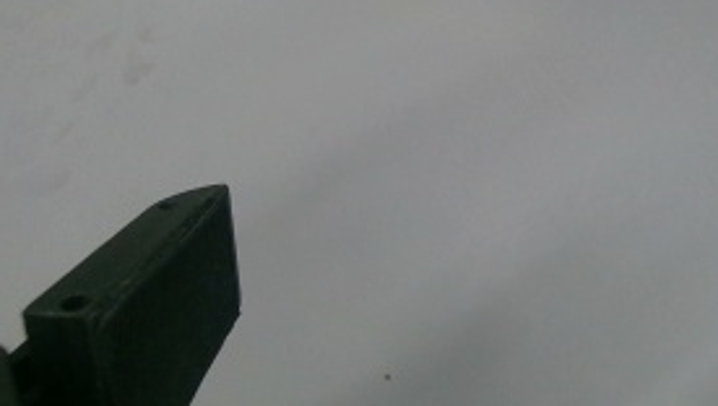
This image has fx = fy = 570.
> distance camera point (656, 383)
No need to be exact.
Approx. 0.14m.
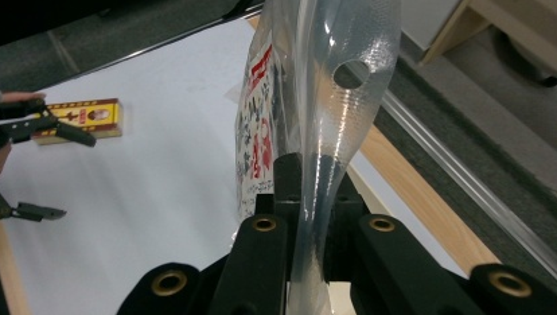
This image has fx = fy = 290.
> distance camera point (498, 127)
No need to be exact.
Approx. 1.28m.
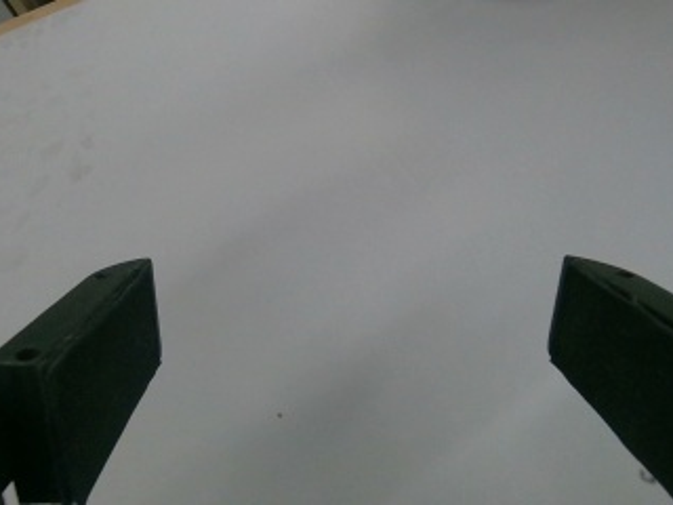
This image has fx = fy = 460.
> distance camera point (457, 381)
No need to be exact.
Approx. 0.15m.
